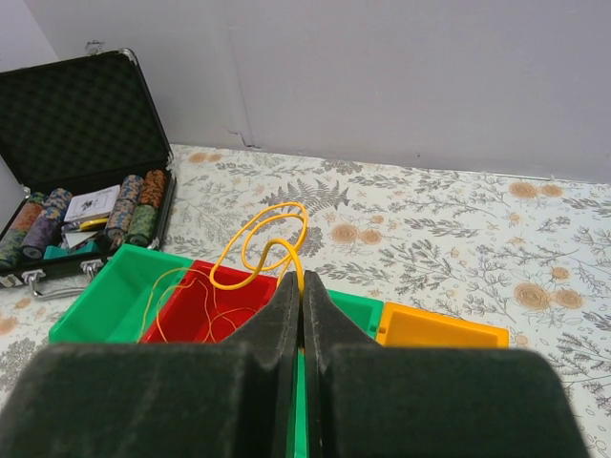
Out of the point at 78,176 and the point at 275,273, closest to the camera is the point at 275,273.
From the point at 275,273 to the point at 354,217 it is 15.8 cm.
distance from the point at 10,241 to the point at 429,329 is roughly 66.4 cm
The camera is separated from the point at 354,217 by 59.9 cm.
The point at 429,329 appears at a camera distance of 38.0 cm.
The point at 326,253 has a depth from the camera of 55.5 cm.
